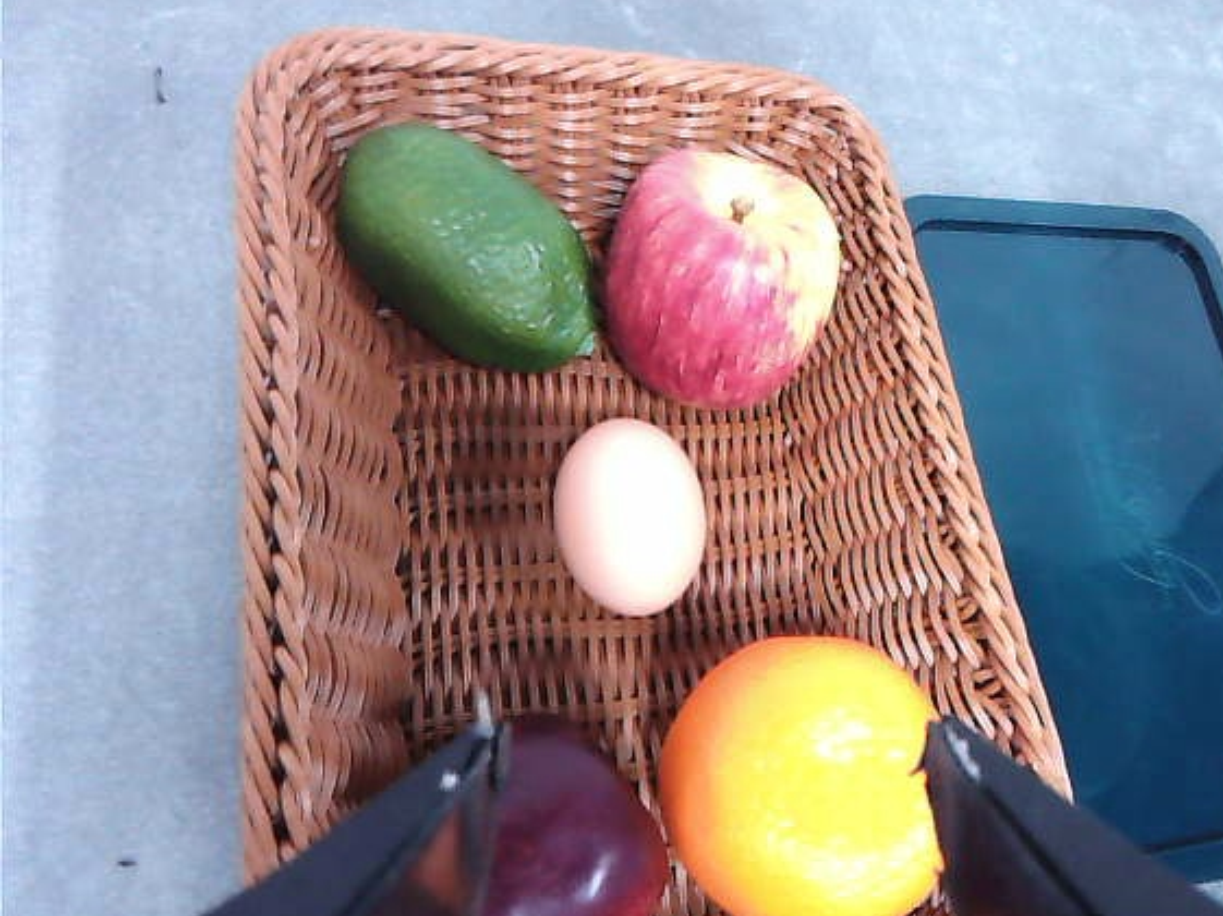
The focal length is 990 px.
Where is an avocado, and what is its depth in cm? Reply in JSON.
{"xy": [469, 249], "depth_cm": 27.7}
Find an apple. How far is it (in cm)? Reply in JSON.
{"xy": [720, 275], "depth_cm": 27.6}
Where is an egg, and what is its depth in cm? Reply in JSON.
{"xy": [628, 515], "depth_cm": 27.3}
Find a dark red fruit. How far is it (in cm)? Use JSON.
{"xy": [572, 869], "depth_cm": 21.6}
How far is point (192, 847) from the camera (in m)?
0.259
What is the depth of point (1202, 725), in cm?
35.5
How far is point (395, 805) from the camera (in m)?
0.102
